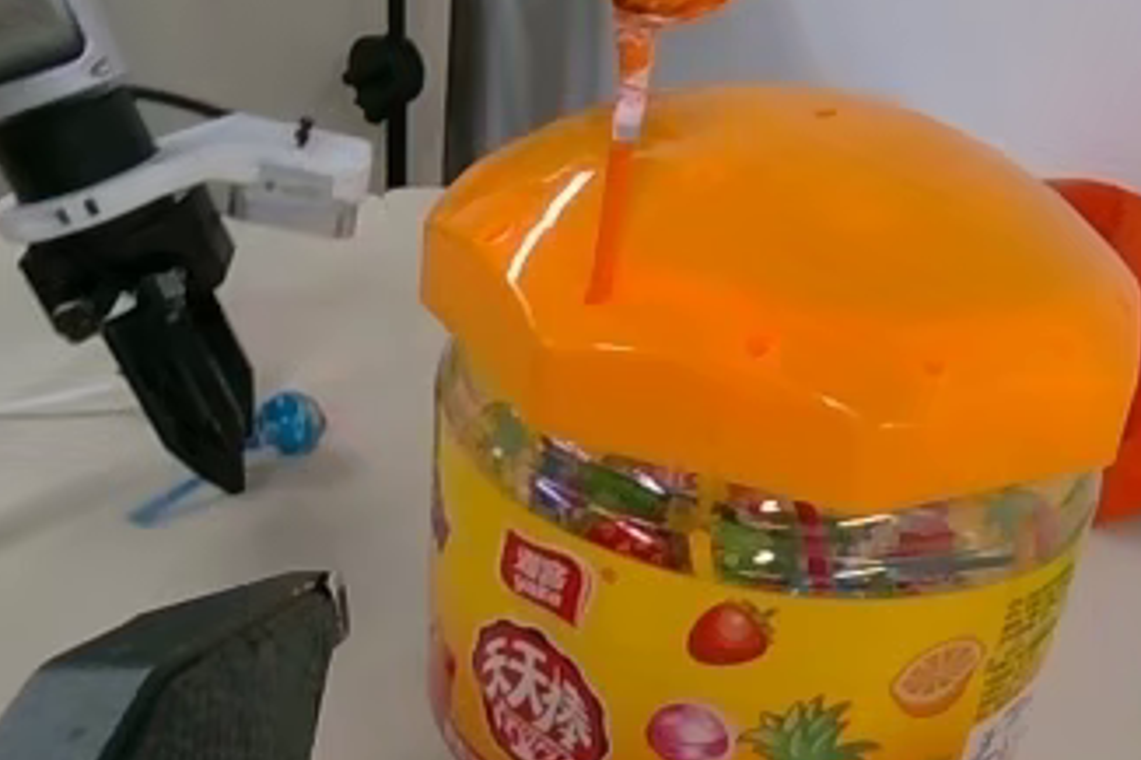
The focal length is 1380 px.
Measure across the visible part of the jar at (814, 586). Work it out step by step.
Physical span ≈ 13.7 cm
Edges: (433, 593), (1070, 582)
Span in the image = √((1070 − 433)² + (593 − 582)²) = 637 px
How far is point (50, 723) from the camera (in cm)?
7.1
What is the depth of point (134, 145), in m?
0.444
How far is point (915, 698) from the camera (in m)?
0.277
